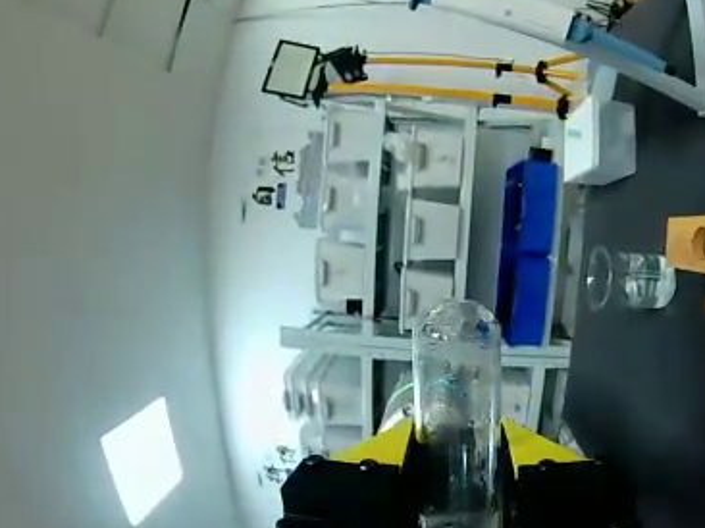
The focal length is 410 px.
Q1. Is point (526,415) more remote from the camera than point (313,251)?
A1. no

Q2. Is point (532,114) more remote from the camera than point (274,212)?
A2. no

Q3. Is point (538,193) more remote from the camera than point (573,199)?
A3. no

